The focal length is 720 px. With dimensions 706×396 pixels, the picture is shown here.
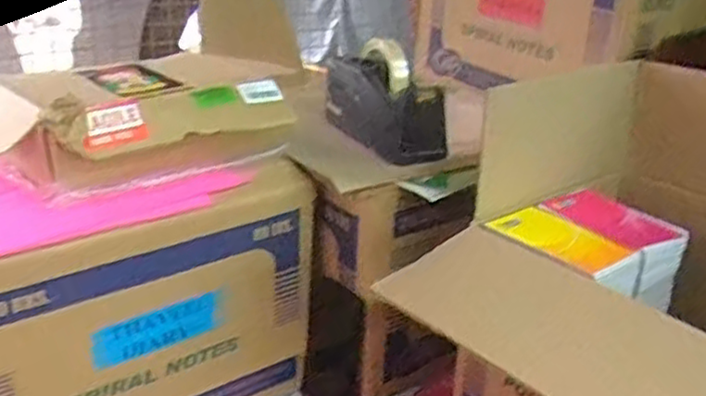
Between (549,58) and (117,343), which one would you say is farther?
(549,58)

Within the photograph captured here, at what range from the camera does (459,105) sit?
40.86 inches

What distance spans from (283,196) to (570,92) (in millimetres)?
391

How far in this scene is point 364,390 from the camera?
90.2 centimetres

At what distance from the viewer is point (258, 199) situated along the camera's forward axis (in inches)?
31.75

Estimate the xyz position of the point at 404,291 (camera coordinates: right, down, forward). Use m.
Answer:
(0.046, 0.084, 0.649)

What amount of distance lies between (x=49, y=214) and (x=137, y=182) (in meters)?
0.087

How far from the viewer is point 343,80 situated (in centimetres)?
92.1

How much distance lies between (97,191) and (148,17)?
1.334 meters

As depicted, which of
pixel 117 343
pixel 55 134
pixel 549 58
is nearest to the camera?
pixel 55 134

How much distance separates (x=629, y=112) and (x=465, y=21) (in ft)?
1.188

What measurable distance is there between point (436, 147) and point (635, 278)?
0.277 m

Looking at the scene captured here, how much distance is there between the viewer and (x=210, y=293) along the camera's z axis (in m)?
0.788

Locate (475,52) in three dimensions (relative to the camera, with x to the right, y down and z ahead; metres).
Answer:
(0.192, -0.228, 1.132)

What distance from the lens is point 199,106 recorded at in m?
0.751

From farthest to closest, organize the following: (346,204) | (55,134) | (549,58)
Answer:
(549,58), (346,204), (55,134)

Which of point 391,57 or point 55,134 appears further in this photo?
point 391,57

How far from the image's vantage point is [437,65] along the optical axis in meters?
1.218

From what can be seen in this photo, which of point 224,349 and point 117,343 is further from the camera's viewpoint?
point 224,349

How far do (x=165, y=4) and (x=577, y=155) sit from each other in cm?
134.5

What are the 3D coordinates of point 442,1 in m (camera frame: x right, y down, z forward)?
(0.144, -0.317, 1.163)

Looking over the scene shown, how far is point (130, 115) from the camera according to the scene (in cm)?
70.2

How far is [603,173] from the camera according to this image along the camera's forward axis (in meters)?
0.931
